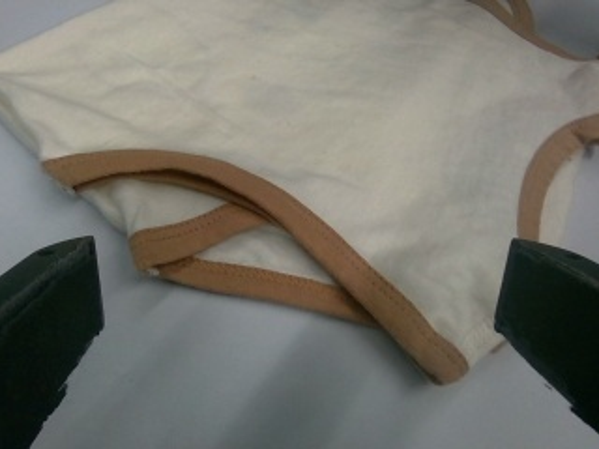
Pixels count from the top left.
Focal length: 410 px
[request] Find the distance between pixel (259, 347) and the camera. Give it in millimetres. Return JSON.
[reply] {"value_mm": 129}
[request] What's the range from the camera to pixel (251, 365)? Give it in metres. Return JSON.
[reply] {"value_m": 0.125}
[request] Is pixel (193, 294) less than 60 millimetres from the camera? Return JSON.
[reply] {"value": false}
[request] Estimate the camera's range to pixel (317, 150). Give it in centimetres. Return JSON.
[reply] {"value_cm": 17.6}
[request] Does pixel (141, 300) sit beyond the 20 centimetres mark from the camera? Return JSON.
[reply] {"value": false}
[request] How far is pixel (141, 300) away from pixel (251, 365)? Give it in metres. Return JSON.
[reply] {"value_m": 0.041}
